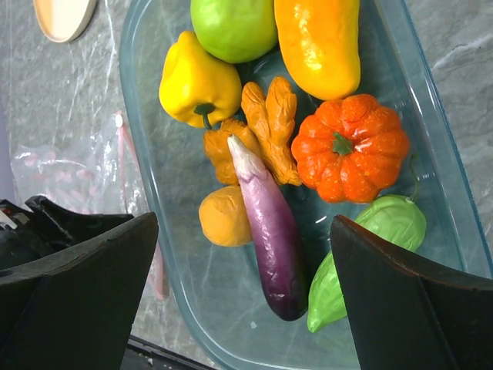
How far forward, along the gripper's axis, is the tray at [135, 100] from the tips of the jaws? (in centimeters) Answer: 27.6
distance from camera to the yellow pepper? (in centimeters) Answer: 26.1
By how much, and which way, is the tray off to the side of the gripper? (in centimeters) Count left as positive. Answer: 16.1
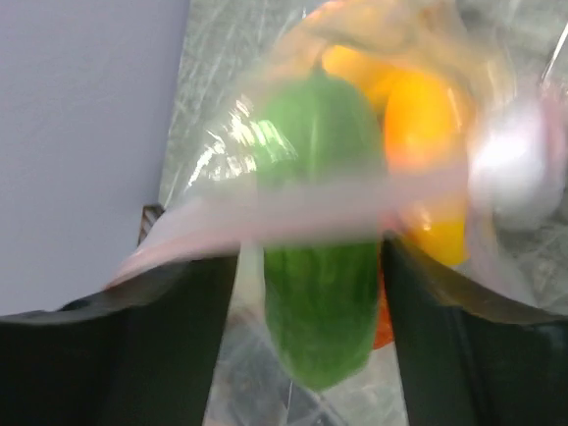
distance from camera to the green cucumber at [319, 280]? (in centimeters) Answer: 13.2
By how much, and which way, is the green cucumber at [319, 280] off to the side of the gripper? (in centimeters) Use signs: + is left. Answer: -0.5
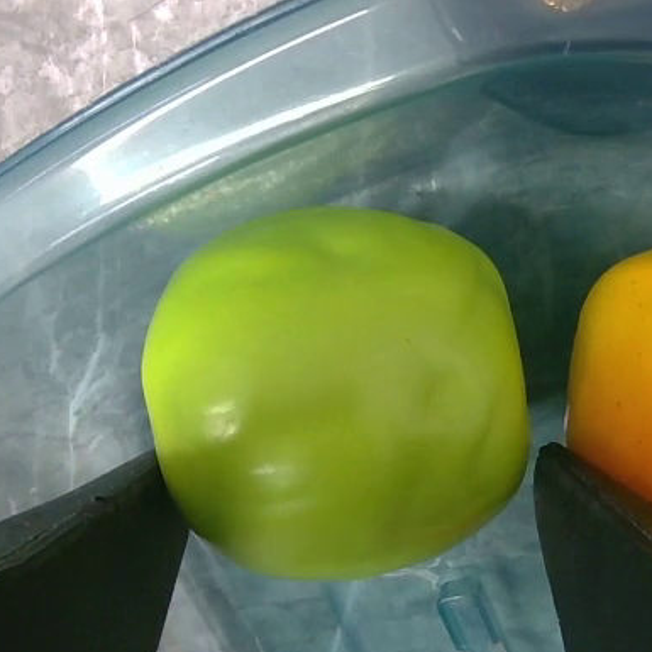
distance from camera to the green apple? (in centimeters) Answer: 10.6
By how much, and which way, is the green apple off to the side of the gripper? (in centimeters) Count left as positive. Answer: 0.2
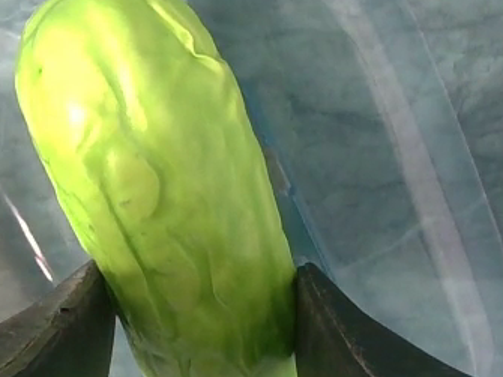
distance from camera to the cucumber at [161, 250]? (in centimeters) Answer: 11.5
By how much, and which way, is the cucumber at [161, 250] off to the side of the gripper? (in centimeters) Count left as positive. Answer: 0.7
